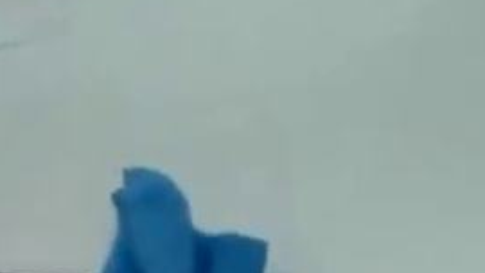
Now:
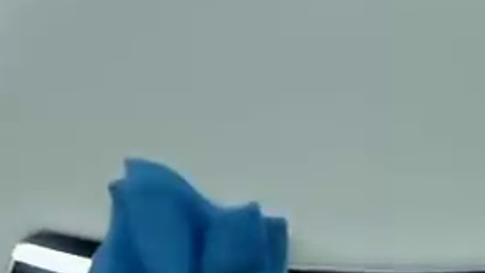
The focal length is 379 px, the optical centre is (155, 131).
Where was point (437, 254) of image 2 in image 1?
[54, 266]
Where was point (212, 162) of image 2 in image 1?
out of view
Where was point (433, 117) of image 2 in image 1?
[81, 184]
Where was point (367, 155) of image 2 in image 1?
[33, 210]
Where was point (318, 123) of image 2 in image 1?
[16, 193]
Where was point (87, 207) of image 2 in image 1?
out of view
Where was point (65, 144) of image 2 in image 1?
out of view
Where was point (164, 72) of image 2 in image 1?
out of view
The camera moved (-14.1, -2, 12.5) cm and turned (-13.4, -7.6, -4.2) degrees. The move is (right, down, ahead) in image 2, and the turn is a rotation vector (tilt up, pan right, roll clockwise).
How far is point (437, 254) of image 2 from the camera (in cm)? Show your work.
In image 1: (54, 266)
Lens distortion: too large to triangulate
Estimated depth ≈ 10.8 cm
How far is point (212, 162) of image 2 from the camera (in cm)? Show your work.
In image 1: out of view, so can't triangulate
Estimated depth ≈ 16.6 cm
